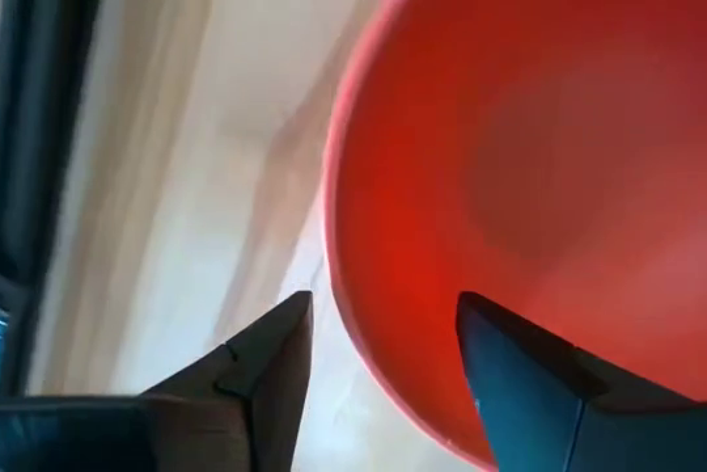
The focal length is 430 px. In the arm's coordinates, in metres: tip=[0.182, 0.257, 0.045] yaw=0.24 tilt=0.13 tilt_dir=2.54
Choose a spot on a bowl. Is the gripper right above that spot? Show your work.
Bowl: pixel (562, 197)
Where the gripper would land: (394, 304)
Offset right in the picture: about 0.058 m
Offset up in the picture: about 0.023 m
Picture right, in the arm's axes = (cos(yaw), sin(yaw)) = (cos(0.24), sin(0.24)) = (0.971, 0.238)
Picture up, in the arm's axes = (-sin(yaw), cos(yaw)) = (-0.238, 0.971)
Move = offset right * picture right + offset up * picture up = 0.058 * (0.971, 0.238) + 0.023 * (-0.238, 0.971) = (0.051, 0.036) m
New position = tip + move = (0.182, 0.257) + (0.051, 0.036) = (0.233, 0.293) m
Distance to move = sqrt(0.051^2 + 0.036^2) = 0.062 m
Lined up (within 0.02 m)? 0.062 >= 0.02, so no
